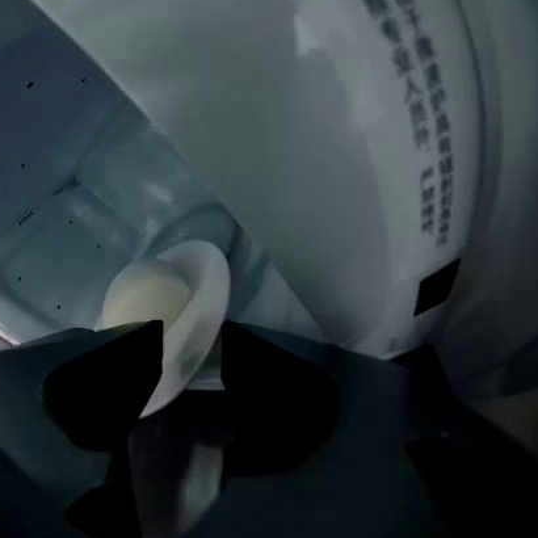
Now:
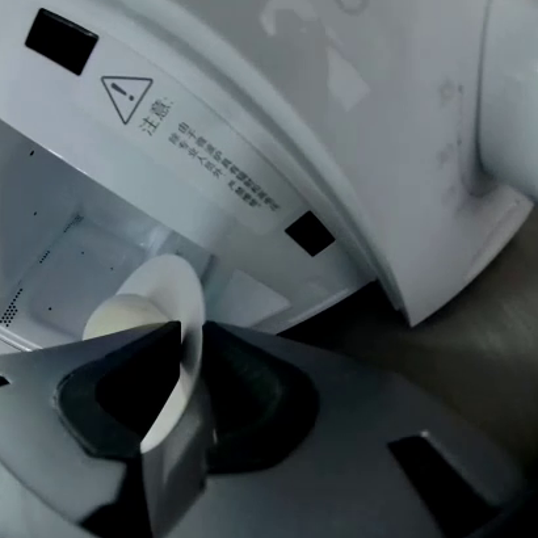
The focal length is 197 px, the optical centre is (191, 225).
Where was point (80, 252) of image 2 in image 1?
[68, 221]
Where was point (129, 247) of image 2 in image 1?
[123, 227]
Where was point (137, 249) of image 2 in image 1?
[131, 232]
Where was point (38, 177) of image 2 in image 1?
[34, 121]
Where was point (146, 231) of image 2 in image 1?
[147, 214]
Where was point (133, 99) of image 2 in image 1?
moved
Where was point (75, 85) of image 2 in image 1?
out of view
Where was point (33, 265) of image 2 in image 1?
[11, 225]
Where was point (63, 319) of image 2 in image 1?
[33, 293]
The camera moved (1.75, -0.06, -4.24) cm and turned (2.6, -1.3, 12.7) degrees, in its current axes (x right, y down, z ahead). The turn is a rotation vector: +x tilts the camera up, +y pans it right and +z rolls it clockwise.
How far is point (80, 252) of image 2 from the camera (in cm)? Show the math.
In image 1: (68, 221)
Lens distortion: too large to triangulate
Depth ~ 33.9 cm
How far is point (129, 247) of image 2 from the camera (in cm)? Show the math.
In image 1: (123, 227)
Lens distortion: small
Corrected for the turn = (123, 227) rotated by (-2.6, 1.3, -12.7) degrees = (131, 250)
Disparity in y = 250 - 247 = 3 px, too small to triangulate
Depth ~ 41.7 cm
